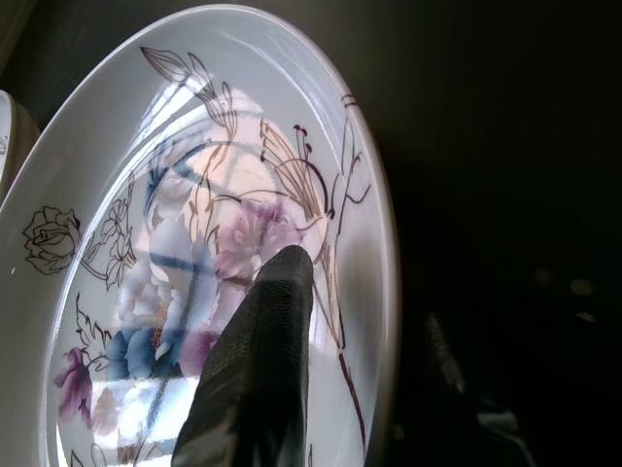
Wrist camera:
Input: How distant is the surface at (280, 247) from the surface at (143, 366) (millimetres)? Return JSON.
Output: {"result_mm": 76}
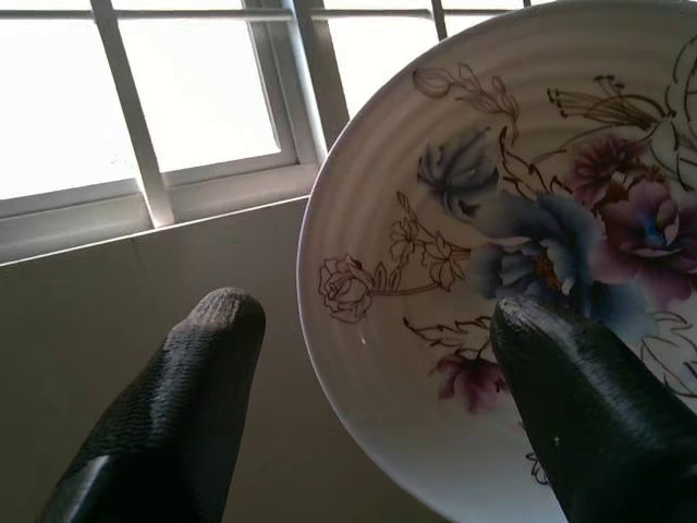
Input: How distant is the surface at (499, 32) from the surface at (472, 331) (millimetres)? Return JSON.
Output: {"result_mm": 131}
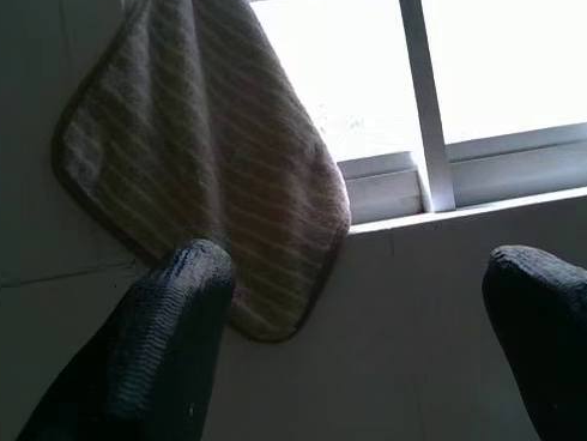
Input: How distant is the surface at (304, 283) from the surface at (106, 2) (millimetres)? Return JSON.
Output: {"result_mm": 226}
